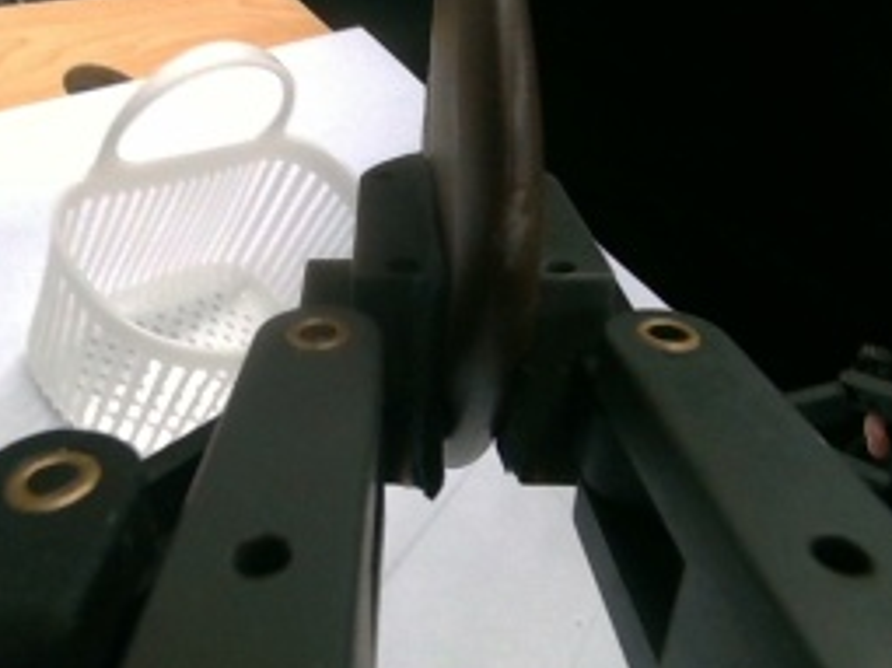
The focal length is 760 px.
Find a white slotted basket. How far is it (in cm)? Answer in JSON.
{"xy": [190, 232], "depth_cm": 33.9}
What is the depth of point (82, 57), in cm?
47.9
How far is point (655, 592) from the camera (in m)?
0.076
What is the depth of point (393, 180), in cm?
11.2
